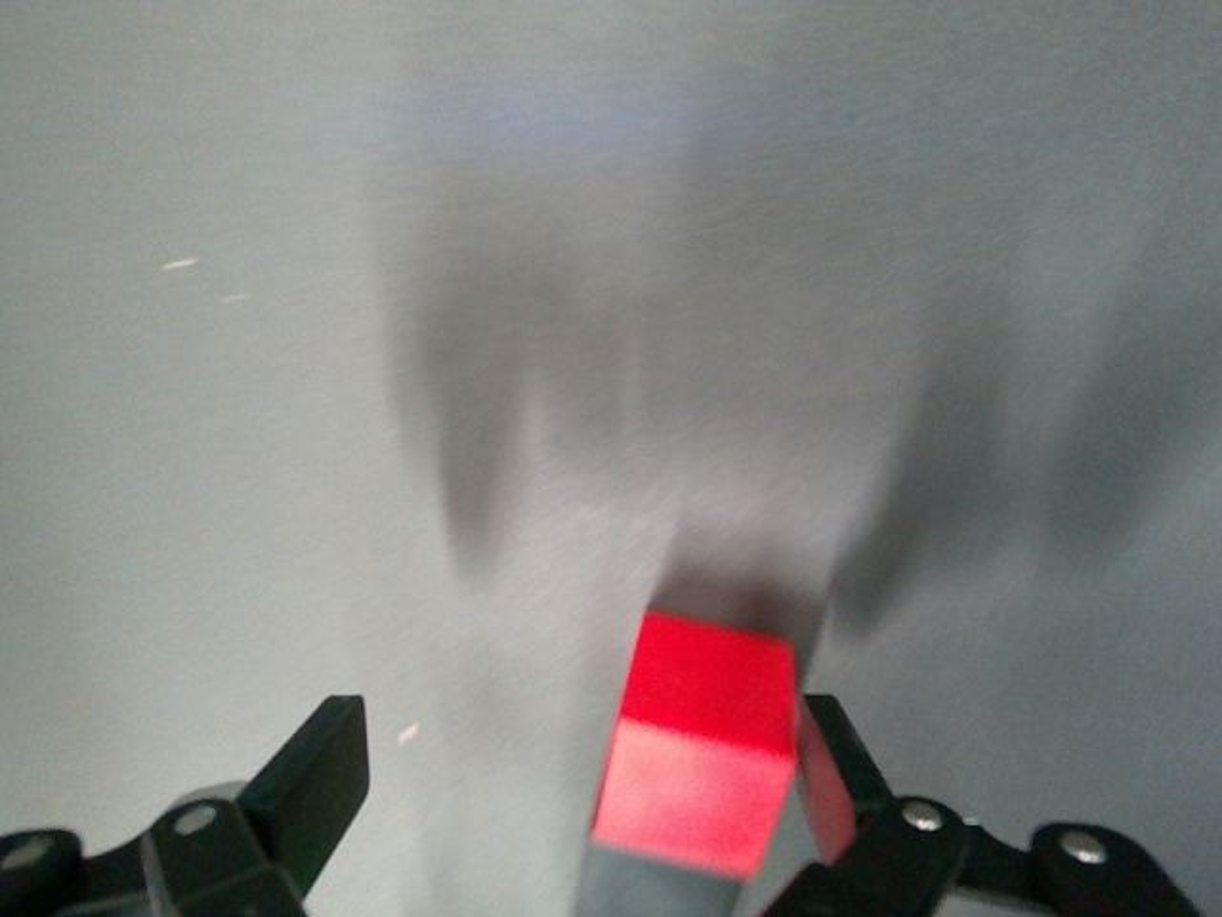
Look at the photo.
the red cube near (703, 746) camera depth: 136 mm
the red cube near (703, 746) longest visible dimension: 48 mm
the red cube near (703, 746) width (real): 33 mm
